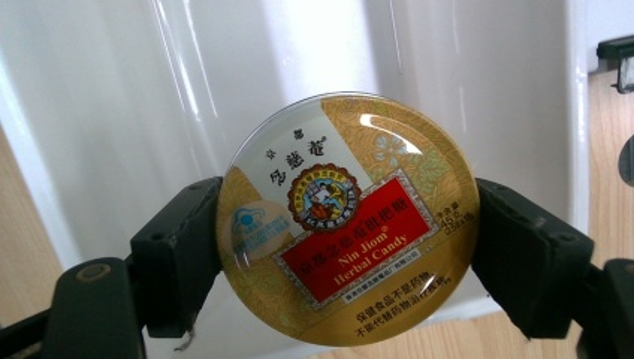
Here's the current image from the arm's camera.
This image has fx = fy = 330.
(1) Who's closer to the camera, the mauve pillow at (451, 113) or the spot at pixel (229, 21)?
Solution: not in frame
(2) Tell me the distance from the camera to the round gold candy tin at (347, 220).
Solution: 7.9 cm
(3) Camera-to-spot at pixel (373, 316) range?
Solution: 8.4 cm
